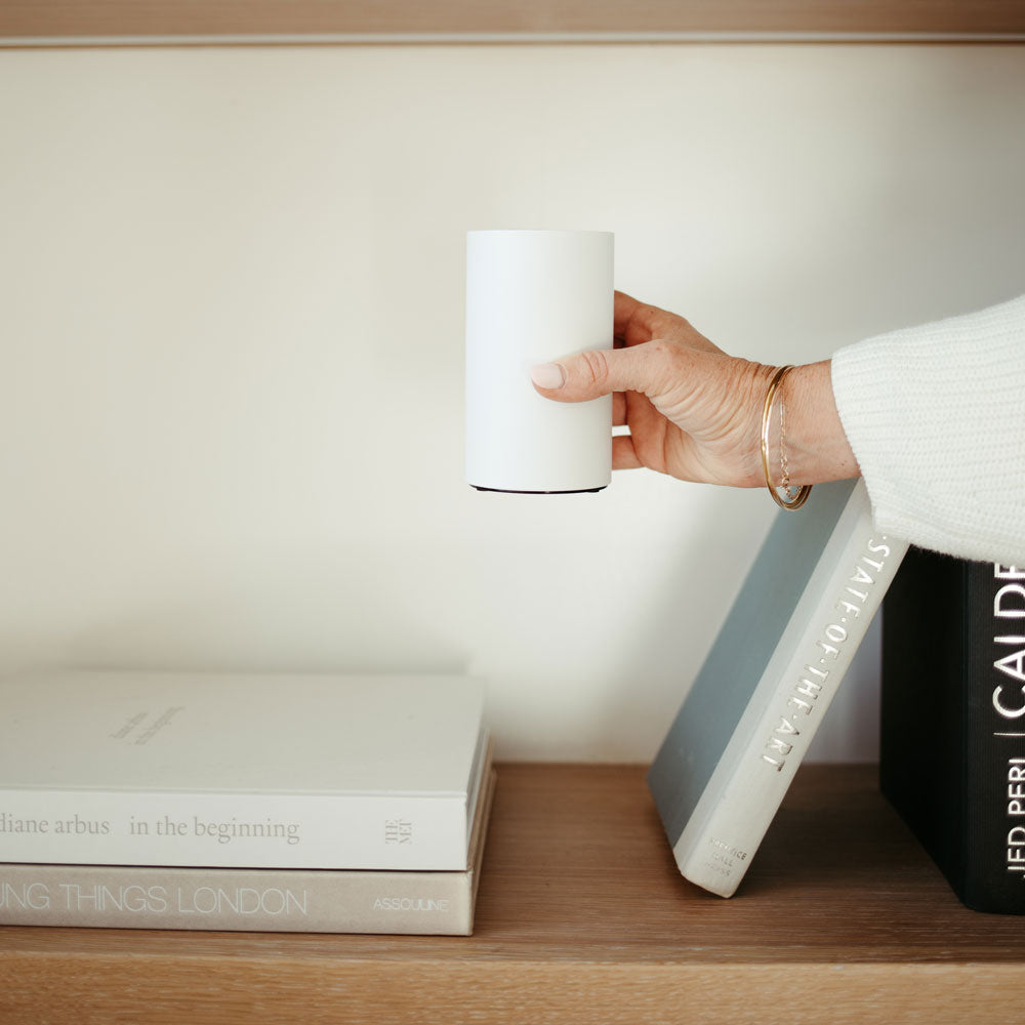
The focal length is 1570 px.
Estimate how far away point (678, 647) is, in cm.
93.3
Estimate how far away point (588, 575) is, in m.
0.93
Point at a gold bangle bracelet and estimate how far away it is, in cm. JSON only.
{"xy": [766, 417], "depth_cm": 72.5}
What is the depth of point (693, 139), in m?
0.89
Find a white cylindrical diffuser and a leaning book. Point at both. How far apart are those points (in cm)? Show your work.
White cylindrical diffuser: at (524, 335), depth ≈ 70.2 cm
Leaning book: at (771, 682), depth ≈ 73.0 cm
Offset across the image ≈ 19.5 cm
Depth offset = 73.0 − 70.2 = 2.8 cm
Total distance = √(offset across the image² + depth offset²) = √(19.5² + 2.8²) = 19.7 cm
